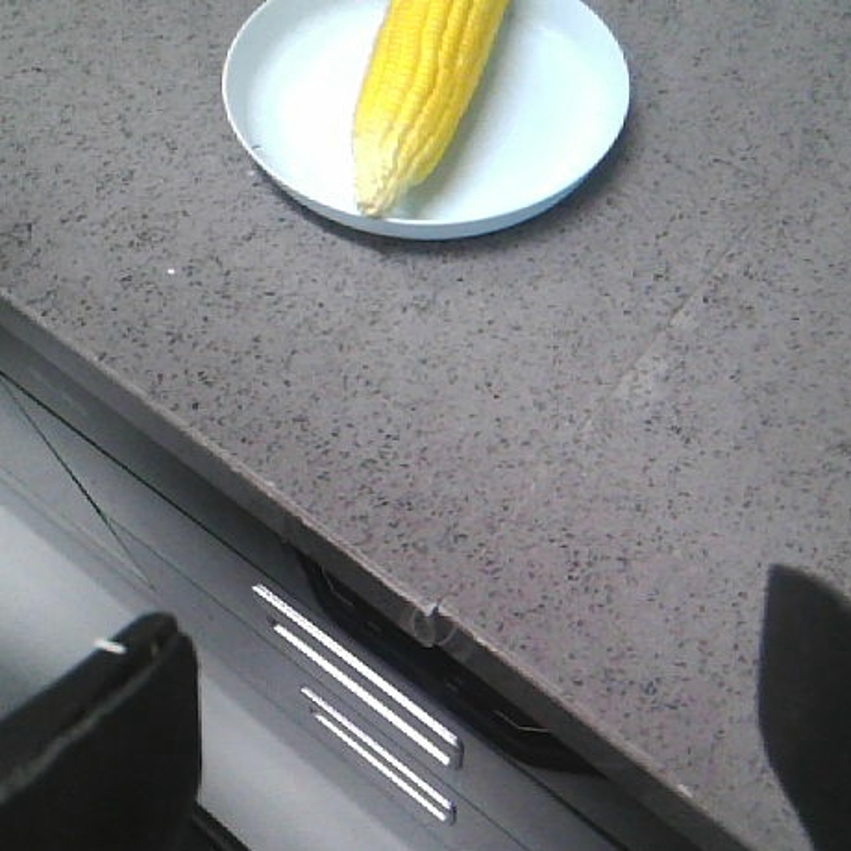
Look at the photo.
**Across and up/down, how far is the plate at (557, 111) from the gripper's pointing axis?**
Go 3.7 cm to the right and 5.7 cm up.

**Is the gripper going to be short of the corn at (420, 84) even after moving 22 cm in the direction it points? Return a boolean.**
true

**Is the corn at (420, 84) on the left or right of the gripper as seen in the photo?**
left

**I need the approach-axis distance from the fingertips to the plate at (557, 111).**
Approximately 35.8 cm.

